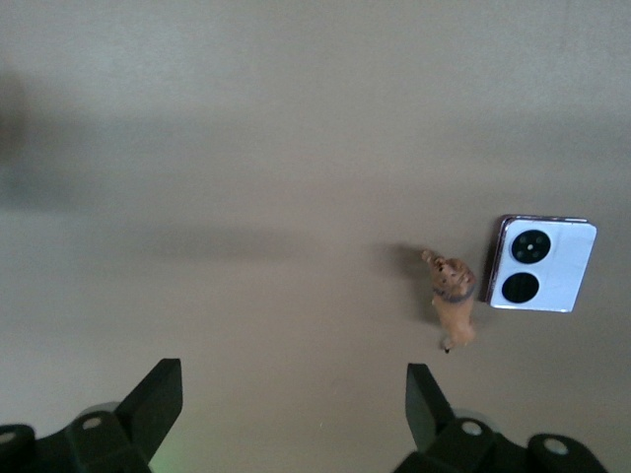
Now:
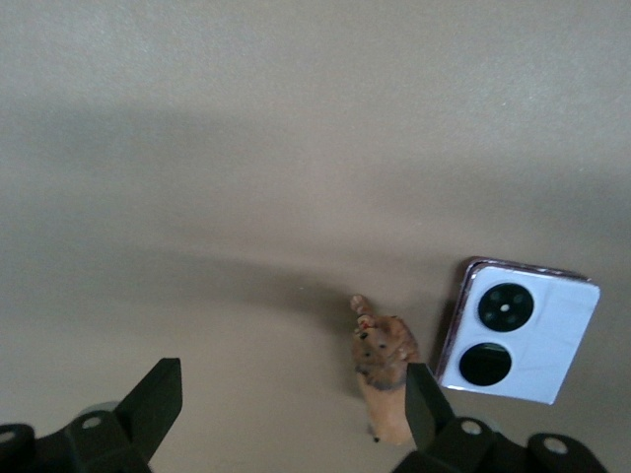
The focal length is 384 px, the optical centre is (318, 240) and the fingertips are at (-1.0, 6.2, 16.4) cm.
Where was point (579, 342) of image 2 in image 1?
[585, 266]
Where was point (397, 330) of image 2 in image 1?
[460, 265]
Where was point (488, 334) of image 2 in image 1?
[520, 266]
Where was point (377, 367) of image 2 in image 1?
[451, 287]
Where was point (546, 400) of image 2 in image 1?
[566, 309]
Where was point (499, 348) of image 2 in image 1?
[529, 275]
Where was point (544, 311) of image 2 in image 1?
[558, 247]
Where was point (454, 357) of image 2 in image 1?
[497, 285]
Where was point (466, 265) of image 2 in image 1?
[501, 221]
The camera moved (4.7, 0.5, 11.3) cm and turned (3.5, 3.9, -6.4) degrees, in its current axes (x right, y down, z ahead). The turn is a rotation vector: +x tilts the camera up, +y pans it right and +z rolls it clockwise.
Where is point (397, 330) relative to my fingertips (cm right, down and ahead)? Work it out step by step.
Same point in image 1: (460, 265)
Lens distortion: small
With the camera's turn undone = (460, 265) rotated by (-3.5, -3.9, 6.4) degrees = (427, 302)
Parallax in x = 427 - 397 = 30 px
Pixels from centre = 427 - 318 = 109 px
Depth = (focal length * move right - pixels from centre * move ahead) / parallax = (384 * 4.7 - 109 * 11.3) / 30 = (1804.8 - 1231.7) / 30 = 573.1 / 30 = 19.1 cm
Right of the camera = (x - centre x) * depth / focal length = (397 - 318) * 19.1 / 384 = 3.9 cm
Down from the camera = (y - centre y) * depth / focal length = (330 - 240) * 19.1 / 384 = 4.5 cm
From the fingertips = (right, down, depth) - fingertips = (3.9, 4.5, 19.1) - (-1.0, 6.2, 16.4) = (4.9, -1.7, 2.7) cm
Would closing now pinch that exact spot? no
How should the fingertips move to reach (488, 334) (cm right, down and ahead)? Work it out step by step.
Same point in image 1: (520, 266)
Lens distortion: small
With the camera's turn undone = (520, 266) rotated by (-3.5, -3.9, 6.4) degrees = (484, 309)
Parallax in y = 309 - 334 = -25 px
Pixels from centre = 309 - 240 = 69 px
Depth = (focal length * move down - pixels from centre * move ahead) / parallax = (384 * 0.5 - 69 * 11.3) / (-25) = (192 - 779.7) / (-25) = -587.7 / (-25) = 23.5 cm
Right of the camera = (x - centre x) * depth / focal length = (488 - 318) * 23.5 / 384 = 10.4 cm
Down from the camera = (y - centre y) * depth / focal length = (334 - 240) * 23.5 / 384 = 5.8 cm
From the fingertips = (right, down, depth) - fingertips = (10.4, 5.8, 23.5) - (-1.0, 6.2, 16.4) = (11.4, -0.4, 7.1) cm
Would closing now pinch that exact spot? no
